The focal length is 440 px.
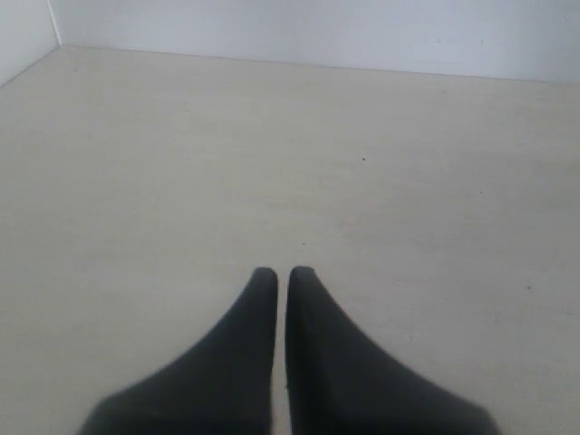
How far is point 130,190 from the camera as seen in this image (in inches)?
16.37

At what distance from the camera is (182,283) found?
12.97 inches

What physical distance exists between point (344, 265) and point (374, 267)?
23 mm

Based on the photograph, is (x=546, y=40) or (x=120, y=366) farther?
(x=546, y=40)

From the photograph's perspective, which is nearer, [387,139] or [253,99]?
[387,139]

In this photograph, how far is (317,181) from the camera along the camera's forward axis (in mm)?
427

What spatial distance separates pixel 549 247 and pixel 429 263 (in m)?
0.101

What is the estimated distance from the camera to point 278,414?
255mm

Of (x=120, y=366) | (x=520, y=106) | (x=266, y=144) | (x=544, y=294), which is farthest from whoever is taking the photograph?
(x=520, y=106)

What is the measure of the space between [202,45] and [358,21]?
0.740 feet

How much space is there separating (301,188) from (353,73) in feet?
0.885

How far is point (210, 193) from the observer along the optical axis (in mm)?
412

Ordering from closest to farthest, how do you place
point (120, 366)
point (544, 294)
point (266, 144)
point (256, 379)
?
1. point (256, 379)
2. point (120, 366)
3. point (544, 294)
4. point (266, 144)

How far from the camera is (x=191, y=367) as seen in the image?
68 millimetres

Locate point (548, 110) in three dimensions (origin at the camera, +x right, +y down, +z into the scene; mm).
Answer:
(311, -104, 538)

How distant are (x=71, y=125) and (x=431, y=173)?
0.397 m

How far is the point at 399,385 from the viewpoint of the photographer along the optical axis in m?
0.063

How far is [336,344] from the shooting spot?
7.7 centimetres

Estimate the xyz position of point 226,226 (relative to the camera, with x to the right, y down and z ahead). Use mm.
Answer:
(-53, 24, 378)

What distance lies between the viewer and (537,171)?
440 mm

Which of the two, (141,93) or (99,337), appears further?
(141,93)

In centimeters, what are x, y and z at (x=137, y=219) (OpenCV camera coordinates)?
(-13.0, 1.9, 38.4)

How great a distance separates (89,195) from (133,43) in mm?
347
